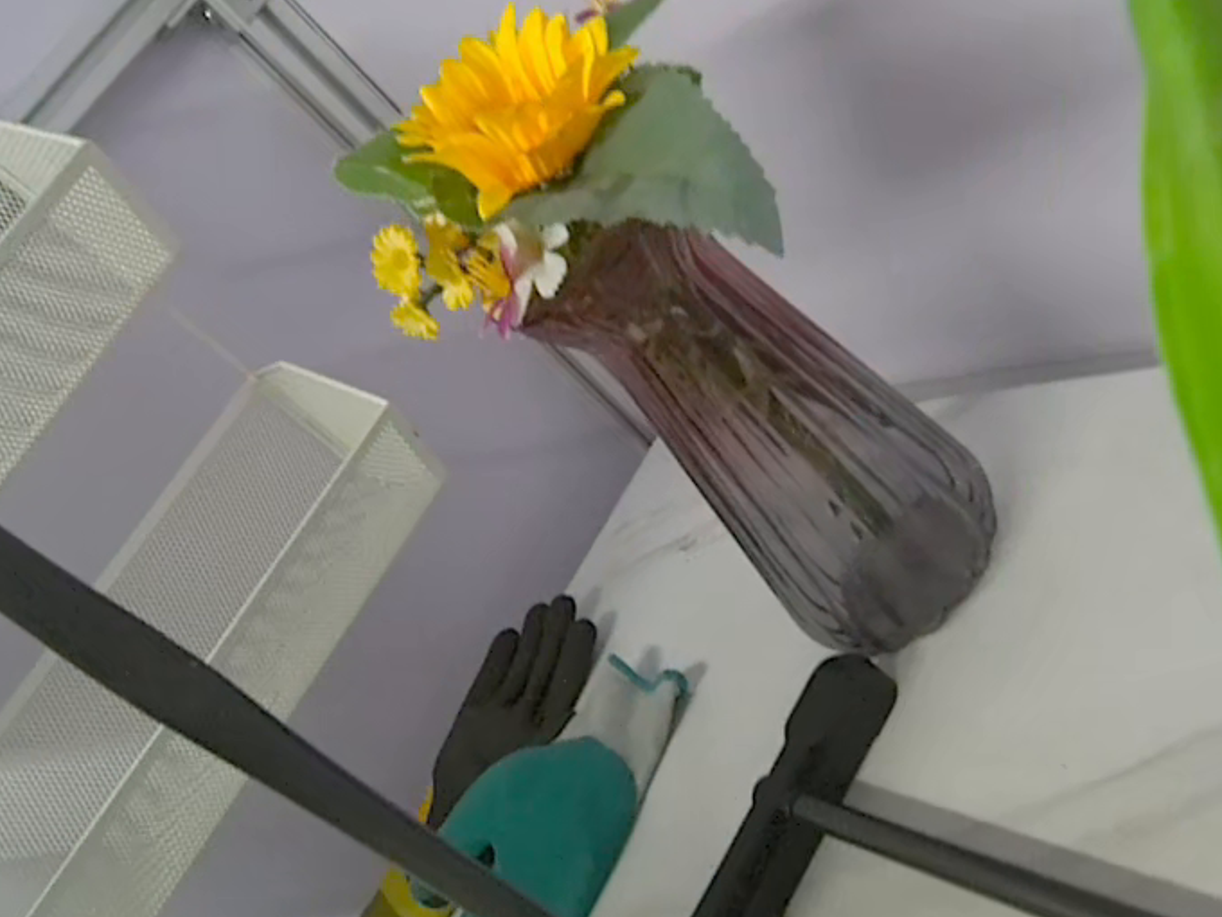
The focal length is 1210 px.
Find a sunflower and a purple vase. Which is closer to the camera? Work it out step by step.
Sunflower: pixel (513, 106), depth ≈ 35.9 cm
Purple vase: pixel (849, 495), depth ≈ 48.9 cm
Depths: 35.9 < 48.9
Closer to the camera: sunflower
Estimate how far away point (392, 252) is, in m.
0.418
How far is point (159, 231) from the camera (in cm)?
57.4
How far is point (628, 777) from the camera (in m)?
0.610
